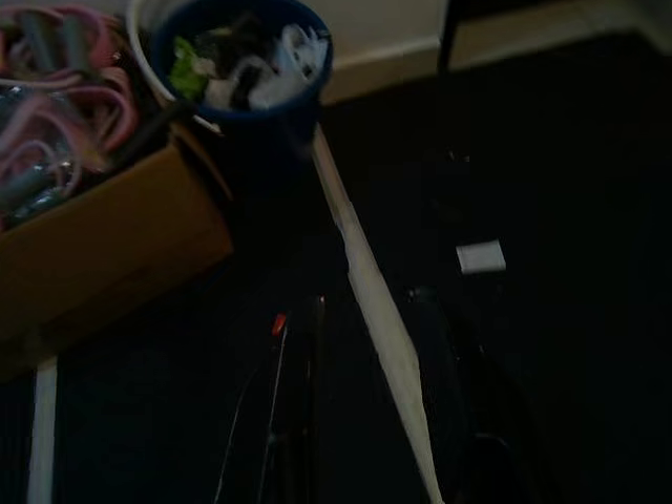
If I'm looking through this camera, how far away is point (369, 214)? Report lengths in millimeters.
936 mm.

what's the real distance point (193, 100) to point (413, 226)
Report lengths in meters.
0.494 m.

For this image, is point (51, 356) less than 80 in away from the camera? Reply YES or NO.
YES.

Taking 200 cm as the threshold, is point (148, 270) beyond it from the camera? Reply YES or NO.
NO.

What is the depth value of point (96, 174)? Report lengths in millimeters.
590 mm.

